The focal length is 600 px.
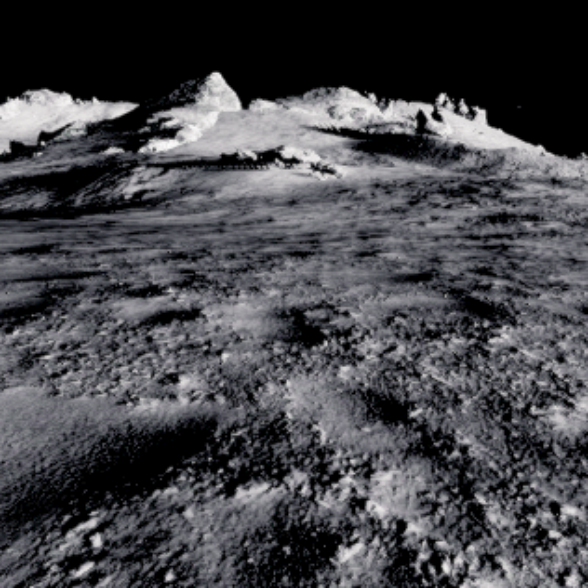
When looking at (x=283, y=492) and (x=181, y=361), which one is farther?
(x=181, y=361)

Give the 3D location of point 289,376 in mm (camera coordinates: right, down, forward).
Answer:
(-57, 459, 3574)

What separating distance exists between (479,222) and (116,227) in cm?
1135

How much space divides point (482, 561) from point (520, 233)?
15.8 meters

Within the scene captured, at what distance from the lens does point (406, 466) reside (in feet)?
8.74

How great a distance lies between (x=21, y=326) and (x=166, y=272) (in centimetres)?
284

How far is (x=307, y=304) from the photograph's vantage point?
558 cm

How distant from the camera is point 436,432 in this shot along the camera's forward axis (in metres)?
3.04

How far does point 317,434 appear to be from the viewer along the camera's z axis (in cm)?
285

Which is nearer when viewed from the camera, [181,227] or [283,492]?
[283,492]

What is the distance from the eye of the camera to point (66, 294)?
5.02 meters

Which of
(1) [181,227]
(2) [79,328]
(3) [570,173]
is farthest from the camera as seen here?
(3) [570,173]

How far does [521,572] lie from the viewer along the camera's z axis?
2.08 m

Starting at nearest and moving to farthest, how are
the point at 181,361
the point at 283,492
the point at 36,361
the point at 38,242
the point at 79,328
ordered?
the point at 283,492 < the point at 36,361 < the point at 181,361 < the point at 79,328 < the point at 38,242

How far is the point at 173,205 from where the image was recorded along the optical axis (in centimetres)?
2514

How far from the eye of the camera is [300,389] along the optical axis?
3.39m

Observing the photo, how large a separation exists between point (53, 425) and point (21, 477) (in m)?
0.45

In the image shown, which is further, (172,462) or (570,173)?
(570,173)

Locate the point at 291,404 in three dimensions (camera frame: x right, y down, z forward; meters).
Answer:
(-0.04, 0.54, 3.16)

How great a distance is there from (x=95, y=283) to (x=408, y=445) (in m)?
3.75

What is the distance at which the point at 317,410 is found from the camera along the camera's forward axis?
3130 mm

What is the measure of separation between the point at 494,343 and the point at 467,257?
20.6 ft

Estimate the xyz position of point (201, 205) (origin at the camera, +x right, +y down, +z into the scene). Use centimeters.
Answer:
(-386, -368, 2407)
